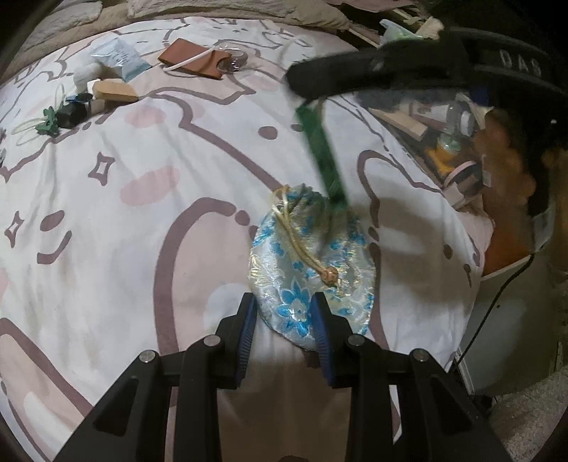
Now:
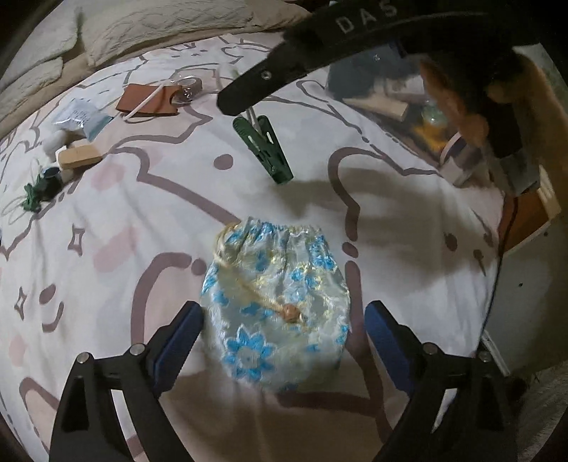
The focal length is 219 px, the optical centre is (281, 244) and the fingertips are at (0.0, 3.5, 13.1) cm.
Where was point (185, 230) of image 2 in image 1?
[229, 182]
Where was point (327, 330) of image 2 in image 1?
[356, 297]
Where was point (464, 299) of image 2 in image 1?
[454, 303]
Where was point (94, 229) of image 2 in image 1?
[125, 161]
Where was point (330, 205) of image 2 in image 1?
[356, 194]
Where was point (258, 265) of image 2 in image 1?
[306, 228]
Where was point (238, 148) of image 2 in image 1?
[283, 124]
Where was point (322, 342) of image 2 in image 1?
[352, 307]
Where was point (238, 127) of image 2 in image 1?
[305, 106]
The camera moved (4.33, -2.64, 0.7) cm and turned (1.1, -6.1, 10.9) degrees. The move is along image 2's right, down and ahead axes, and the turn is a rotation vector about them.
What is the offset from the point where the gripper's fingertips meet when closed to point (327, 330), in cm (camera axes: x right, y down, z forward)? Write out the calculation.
Same point in image 1: (356, 297)
Lens distortion: small
With the camera's turn undone = (356, 297) rotated by (-1.1, 6.1, -10.9) degrees = (393, 286)
Parallax in x = 393 - 327 = 66 px
Pixels from centre = 393 - 281 = 112 px
Depth = (focal length * move right - pixels from centre * move ahead) / parallax = (219 * 4.33 - 112 * 0.7) / 66 = (948.27 - 78.4) / 66 = 869.87 / 66 = 13.2 cm
Right of the camera ≈ 3.0 cm
Down from the camera ≈ 5.6 cm
From the fingertips = (right, down, depth) - fingertips = (3.0, 5.6, 13.2) - (0.0, 3.5, 13.1) = (3.0, 2.1, 0.1) cm
Is that point where the fingertips would close? no
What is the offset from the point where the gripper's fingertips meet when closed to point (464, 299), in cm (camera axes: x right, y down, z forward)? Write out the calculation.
Same point in image 1: (454, 303)
Lens distortion: too large to triangulate
Estimated depth ≈ 15.5 cm
Right of the camera ≈ 18.1 cm
Down from the camera ≈ 5.5 cm
From the fingertips = (right, down, depth) - fingertips = (18.1, 5.5, 15.5) - (0.0, 3.5, 13.1) = (18.1, 2.0, 2.4) cm
Is that point where the fingertips would close? no
